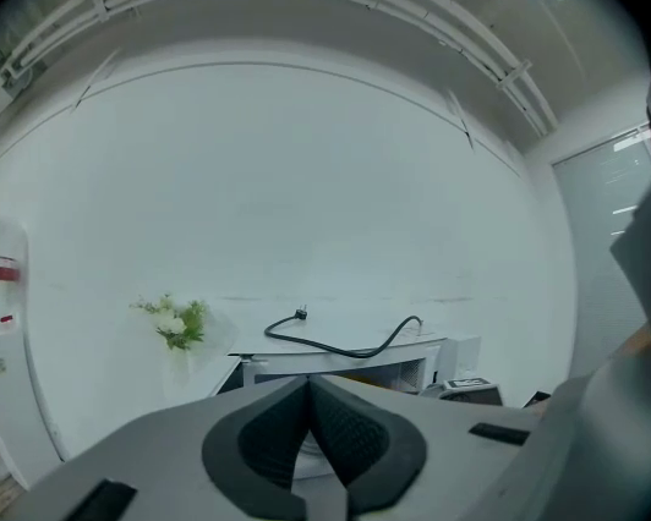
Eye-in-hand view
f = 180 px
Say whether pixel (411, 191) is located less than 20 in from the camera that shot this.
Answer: No.
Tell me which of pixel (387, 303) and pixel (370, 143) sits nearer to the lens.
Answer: pixel (387, 303)
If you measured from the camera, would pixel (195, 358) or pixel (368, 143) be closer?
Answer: pixel (195, 358)
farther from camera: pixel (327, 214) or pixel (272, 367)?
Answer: pixel (327, 214)
